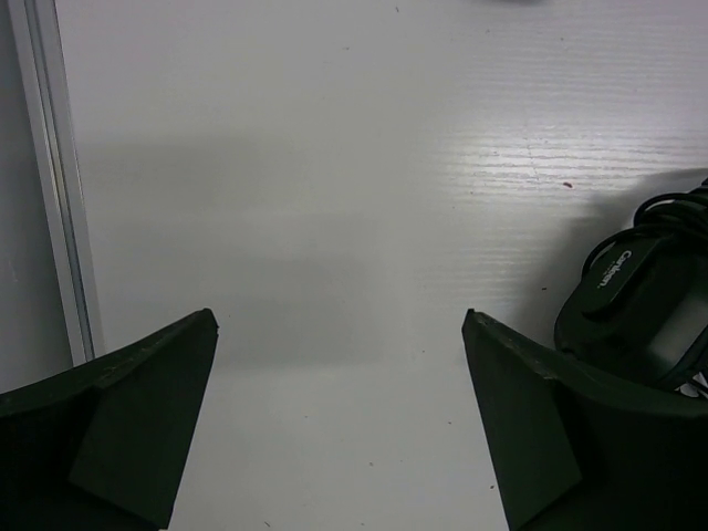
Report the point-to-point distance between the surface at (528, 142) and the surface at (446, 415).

172 millimeters

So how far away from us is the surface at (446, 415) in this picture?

275 millimeters

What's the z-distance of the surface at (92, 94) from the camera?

240 millimeters

